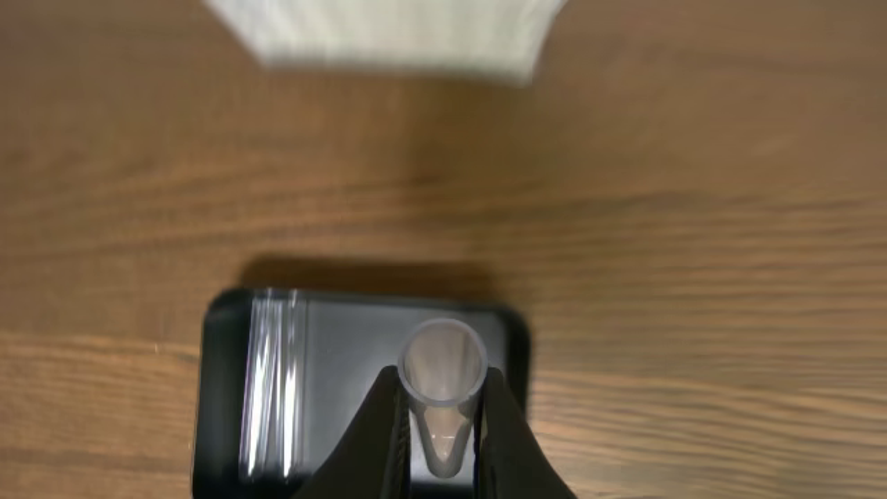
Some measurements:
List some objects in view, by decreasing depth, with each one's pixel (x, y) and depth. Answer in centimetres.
1. black tray: [351, 337]; 28.5 cm
2. white ridged object: [505, 39]; 26.5 cm

